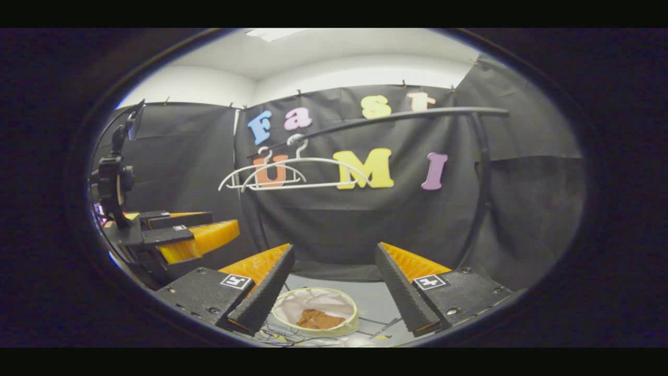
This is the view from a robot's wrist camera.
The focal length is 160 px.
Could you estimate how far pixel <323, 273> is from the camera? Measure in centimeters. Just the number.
113.0
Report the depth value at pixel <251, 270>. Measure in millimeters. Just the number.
93
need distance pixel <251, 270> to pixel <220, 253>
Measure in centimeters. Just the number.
123.2
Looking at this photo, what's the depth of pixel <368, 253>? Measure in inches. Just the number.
43.6
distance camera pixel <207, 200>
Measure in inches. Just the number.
32.5
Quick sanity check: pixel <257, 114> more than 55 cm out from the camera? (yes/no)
Yes.
